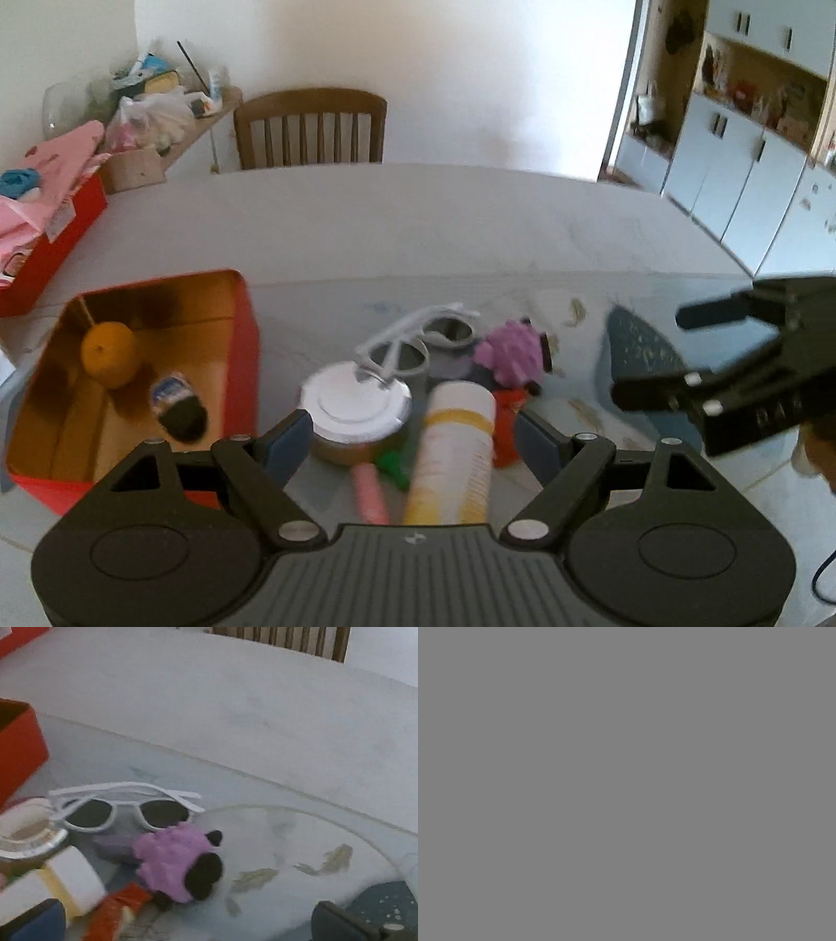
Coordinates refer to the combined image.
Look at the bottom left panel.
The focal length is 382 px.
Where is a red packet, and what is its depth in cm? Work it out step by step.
Pixel: (113, 918)
Edge pixels: (98, 905), (126, 927)
Size in pixels = sqrt((126 - 98)^2 + (927 - 905)^2) = 36 px
Real size ≈ 2.3 cm
Depth = focal length * real size / size in pixels = 382 * 2.3 / 36 = 24.4 cm
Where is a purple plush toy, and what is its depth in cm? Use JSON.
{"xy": [177, 862], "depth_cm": 23.9}
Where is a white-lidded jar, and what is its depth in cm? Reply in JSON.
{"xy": [23, 832], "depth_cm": 27.6}
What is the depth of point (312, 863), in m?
0.278
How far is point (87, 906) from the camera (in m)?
0.238
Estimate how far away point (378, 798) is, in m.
0.320
